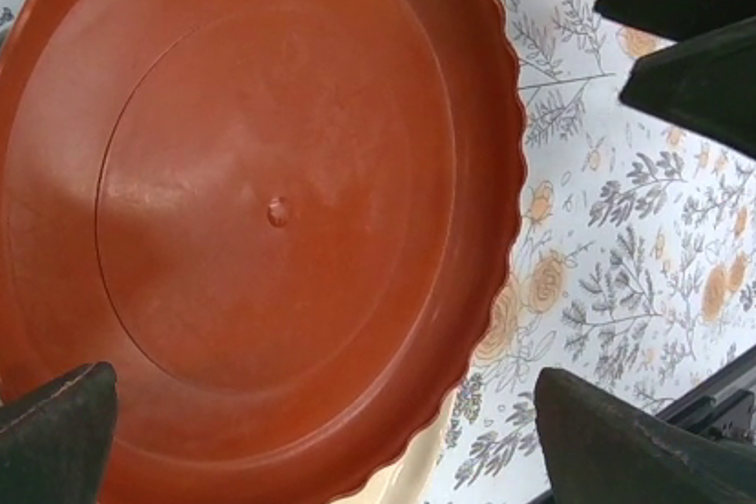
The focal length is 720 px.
**Question:** How far does the arm still need to advance before the fingertips are even with the plate located at x=245, y=176? A rough figure will do. Reply in plain English.
**Answer:** Counting only the direction the gripper points, the plate located at x=245, y=176 is ahead of the jaw tips by 6 centimetres.

**Question:** In which lateral direction, left or right, does the plate located at x=245, y=176 sit relative to the gripper? Reply in plain English.
**Answer:** Horizontally, the plate located at x=245, y=176 is offset from the gripper to the left.

